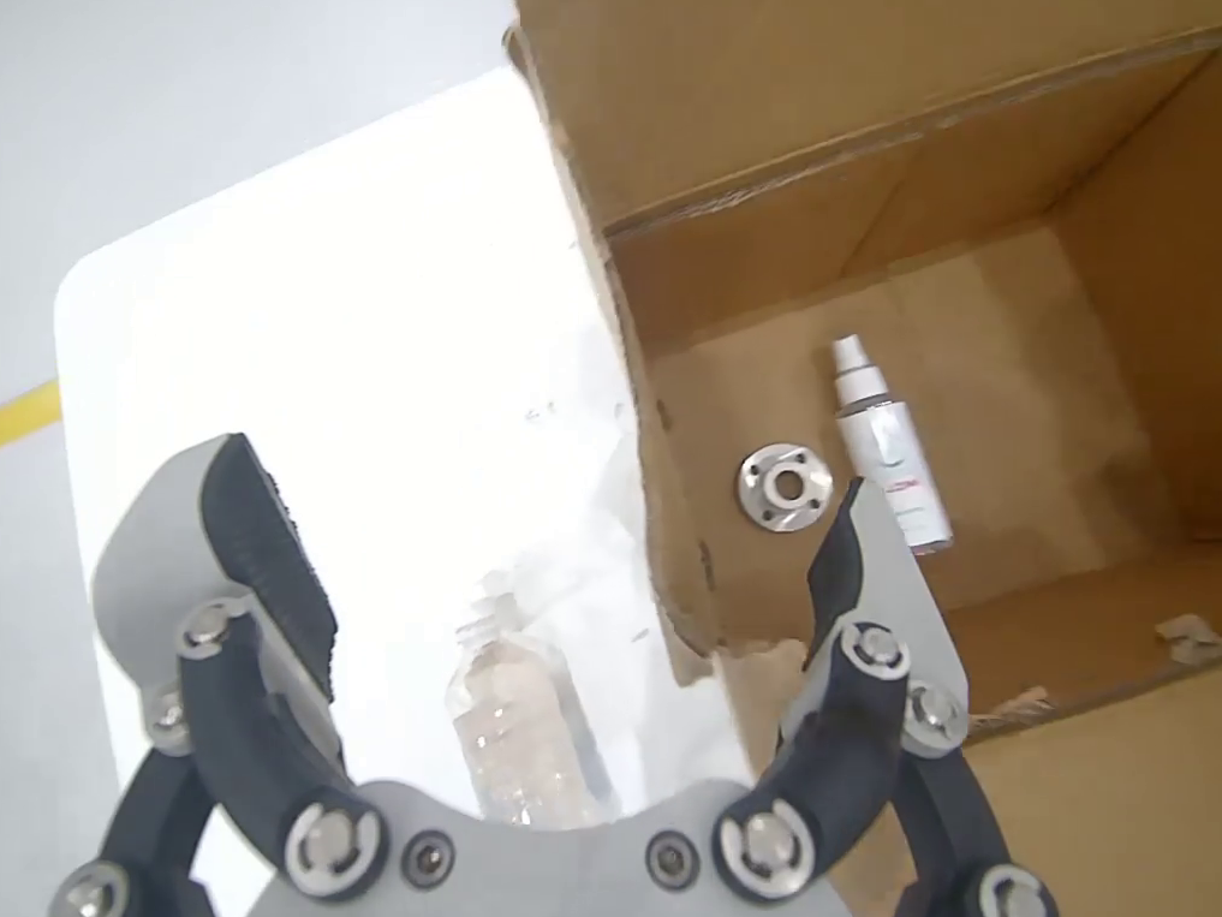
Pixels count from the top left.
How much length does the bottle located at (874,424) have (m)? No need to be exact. About 0.14 meters, I think.
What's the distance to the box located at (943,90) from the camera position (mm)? Looks like 236 millimeters.
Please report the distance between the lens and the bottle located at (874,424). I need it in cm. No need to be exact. The camera is 35 centimeters from the bottle located at (874,424).
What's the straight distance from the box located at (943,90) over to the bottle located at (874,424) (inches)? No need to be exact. The distance is about 7 inches.
